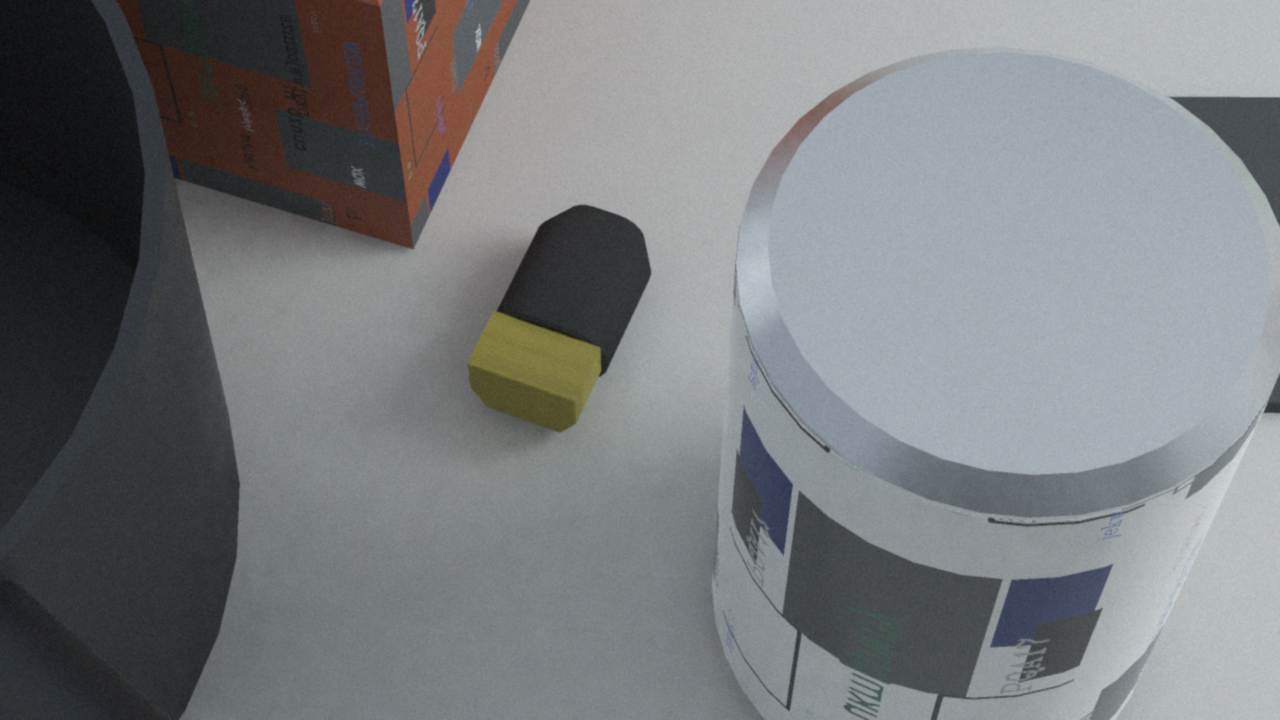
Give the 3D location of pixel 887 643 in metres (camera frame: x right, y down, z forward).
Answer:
(0.035, 0.040, 0.346)

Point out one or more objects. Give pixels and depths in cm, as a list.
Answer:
- can (983, 389): 31.0 cm

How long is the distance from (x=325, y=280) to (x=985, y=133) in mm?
158

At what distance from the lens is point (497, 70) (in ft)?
1.546

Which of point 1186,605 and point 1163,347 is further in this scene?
point 1186,605

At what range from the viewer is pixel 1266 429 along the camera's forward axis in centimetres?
43.3

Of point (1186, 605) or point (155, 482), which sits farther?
point (1186, 605)

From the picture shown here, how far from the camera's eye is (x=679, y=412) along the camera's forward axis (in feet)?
1.424

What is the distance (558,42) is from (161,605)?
153mm

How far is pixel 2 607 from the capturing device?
312 mm

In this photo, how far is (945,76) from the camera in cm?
33.5

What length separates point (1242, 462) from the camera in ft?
1.410

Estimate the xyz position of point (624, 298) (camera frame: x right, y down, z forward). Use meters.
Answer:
(-0.003, -0.011, 0.431)

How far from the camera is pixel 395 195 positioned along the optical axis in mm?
436

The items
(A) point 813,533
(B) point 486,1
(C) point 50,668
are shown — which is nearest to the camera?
(C) point 50,668

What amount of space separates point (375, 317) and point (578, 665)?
78 millimetres

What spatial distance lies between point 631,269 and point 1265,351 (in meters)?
0.145

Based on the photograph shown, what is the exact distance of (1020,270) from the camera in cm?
31.9
